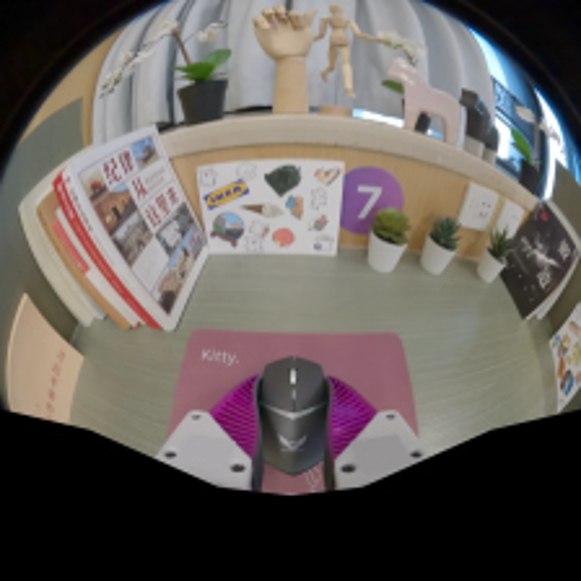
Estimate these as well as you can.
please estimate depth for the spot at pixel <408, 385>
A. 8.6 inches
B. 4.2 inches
A. 8.6 inches
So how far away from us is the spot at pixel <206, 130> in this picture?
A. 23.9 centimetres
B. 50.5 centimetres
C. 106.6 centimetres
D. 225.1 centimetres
A. 23.9 centimetres
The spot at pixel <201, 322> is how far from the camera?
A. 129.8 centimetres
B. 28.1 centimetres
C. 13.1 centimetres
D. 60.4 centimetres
B. 28.1 centimetres
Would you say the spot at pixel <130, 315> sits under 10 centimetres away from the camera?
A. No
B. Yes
A. No
